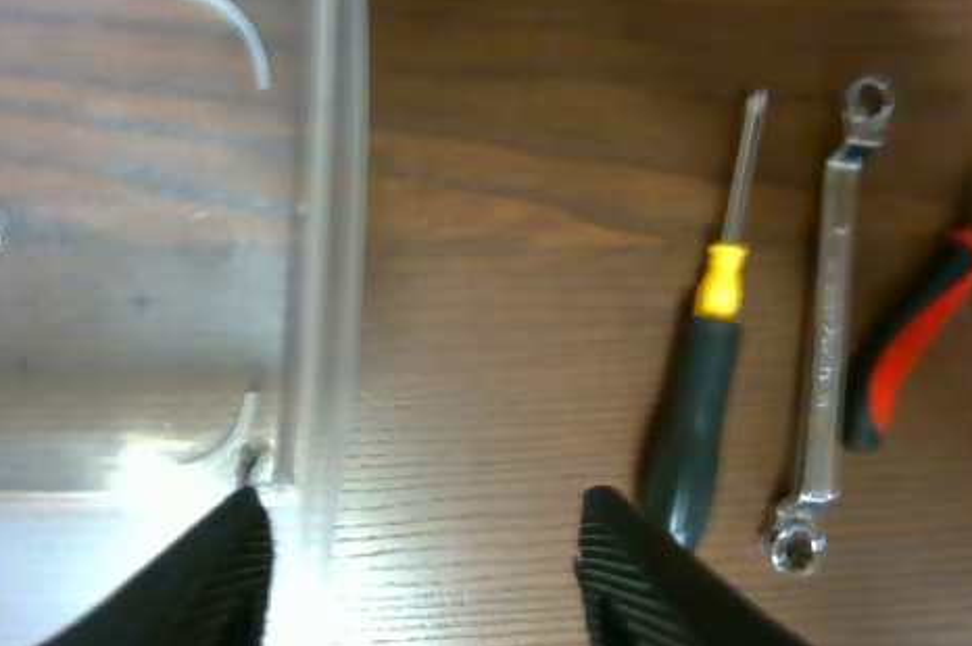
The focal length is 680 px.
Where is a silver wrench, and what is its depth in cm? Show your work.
Pixel: (795, 538)
Edges: (792, 571), (873, 78)
Size in the image = √((873 − 792)² + (571 − 78)²) = 500 px
True size ≈ 16.5 cm
Depth = focal length × true size ÷ size in the image = 680 × 16.5 ÷ 500 = 22.4 cm
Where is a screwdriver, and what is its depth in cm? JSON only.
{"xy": [674, 497], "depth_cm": 20.9}
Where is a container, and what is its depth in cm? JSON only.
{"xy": [63, 92], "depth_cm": 19.1}
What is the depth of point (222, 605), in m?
0.074
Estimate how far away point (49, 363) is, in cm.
19.6
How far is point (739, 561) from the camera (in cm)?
23.1
